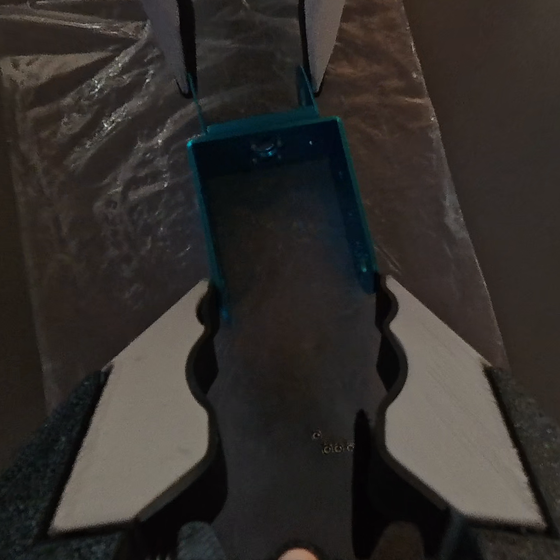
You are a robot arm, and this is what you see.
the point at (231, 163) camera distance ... 162 mm
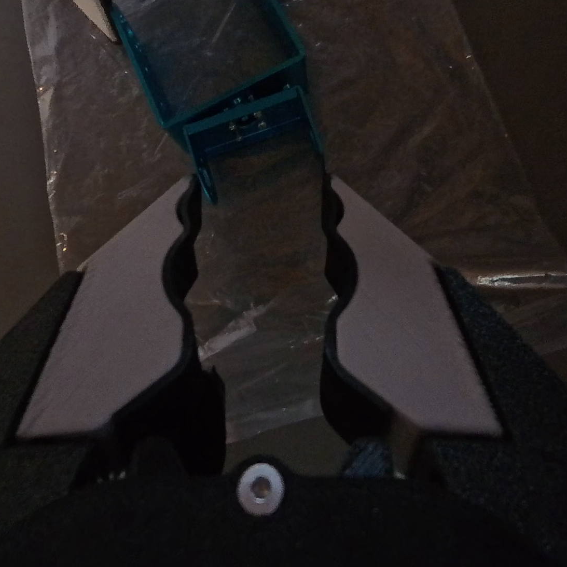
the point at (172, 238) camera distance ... 100 mm
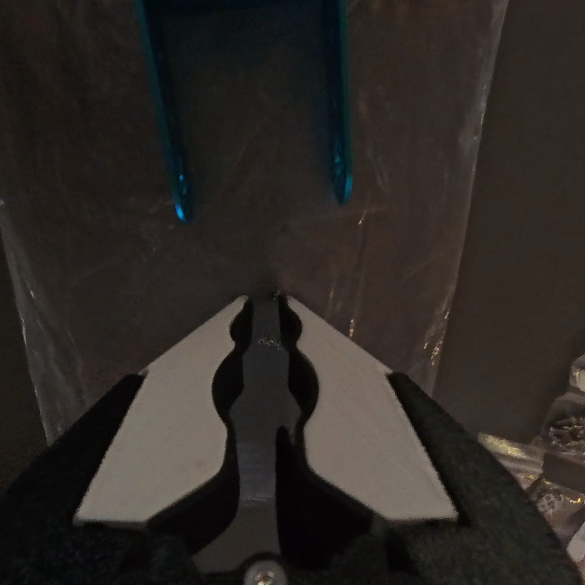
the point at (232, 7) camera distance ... 133 mm
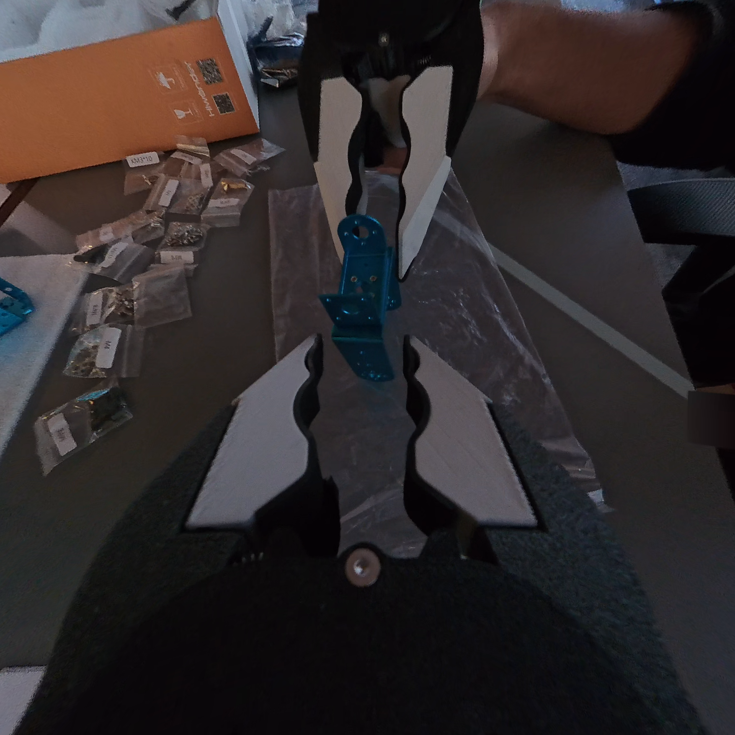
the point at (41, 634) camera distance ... 161 mm
